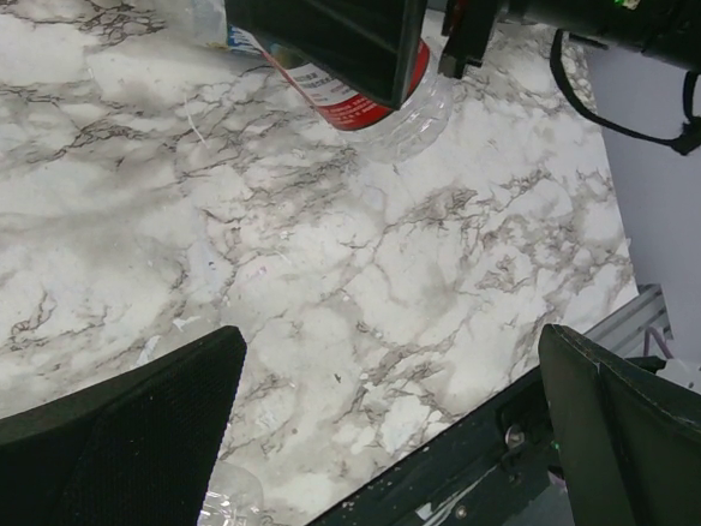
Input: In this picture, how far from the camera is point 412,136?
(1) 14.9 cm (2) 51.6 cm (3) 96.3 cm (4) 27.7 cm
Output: 4
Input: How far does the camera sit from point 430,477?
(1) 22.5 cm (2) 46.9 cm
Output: 2
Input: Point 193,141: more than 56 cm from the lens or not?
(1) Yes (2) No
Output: 2
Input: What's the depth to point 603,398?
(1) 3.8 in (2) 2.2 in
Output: 1
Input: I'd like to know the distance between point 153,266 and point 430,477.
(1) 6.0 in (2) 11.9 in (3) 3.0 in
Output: 2
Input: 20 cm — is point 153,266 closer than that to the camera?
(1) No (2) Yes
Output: 1
